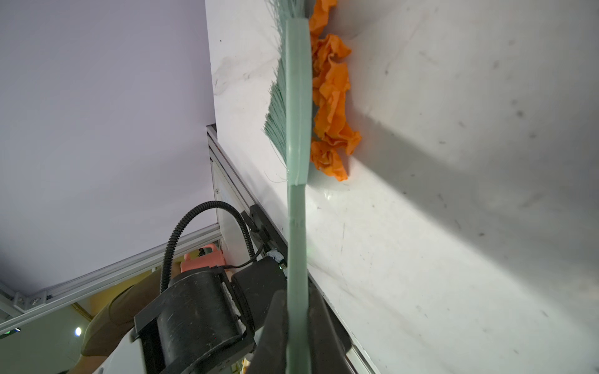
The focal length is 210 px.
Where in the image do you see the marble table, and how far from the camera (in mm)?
[454, 259], 103 mm

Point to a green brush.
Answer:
(297, 107)

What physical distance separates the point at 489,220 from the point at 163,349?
0.245 metres

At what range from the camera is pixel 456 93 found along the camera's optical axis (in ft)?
0.279

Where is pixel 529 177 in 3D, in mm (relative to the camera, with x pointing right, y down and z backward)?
(83, -1, -75)

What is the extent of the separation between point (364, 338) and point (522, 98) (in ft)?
0.617

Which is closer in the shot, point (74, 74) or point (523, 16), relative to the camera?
point (523, 16)

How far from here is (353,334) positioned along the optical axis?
19.1 centimetres

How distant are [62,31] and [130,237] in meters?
0.378

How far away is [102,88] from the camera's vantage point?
1.038 ft

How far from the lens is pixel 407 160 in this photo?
109 mm

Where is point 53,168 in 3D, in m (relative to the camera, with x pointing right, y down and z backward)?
(-0.393, -0.019, -0.340)

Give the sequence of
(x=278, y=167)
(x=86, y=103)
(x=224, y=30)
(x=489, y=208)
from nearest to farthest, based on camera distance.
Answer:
1. (x=489, y=208)
2. (x=278, y=167)
3. (x=224, y=30)
4. (x=86, y=103)

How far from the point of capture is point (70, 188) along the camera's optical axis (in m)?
0.368

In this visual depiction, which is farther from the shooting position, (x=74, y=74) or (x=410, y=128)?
(x=74, y=74)

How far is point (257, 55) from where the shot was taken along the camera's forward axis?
20.1 centimetres

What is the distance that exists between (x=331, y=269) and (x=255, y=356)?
0.140m

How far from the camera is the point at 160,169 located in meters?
0.439

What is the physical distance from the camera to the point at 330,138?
140 millimetres
